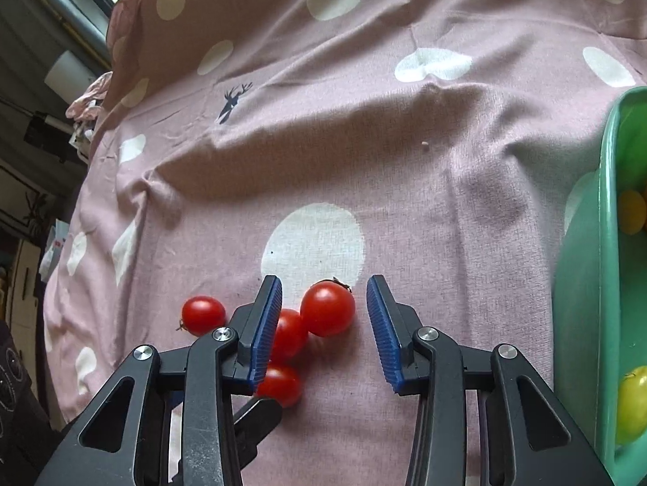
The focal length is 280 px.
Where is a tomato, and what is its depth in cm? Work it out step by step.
Pixel: (328, 308)
Opposite edges: (301, 317), (355, 299)
Size in the image = √((355 - 301)² + (317 - 299)²) = 57 px
Actual size ≈ 2.8 cm
Depth = focal length × actual size / size in the image = 280 × 2.8 / 57 = 13.8 cm
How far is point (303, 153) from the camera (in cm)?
18.1
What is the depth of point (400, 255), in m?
0.14
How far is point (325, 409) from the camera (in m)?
0.12
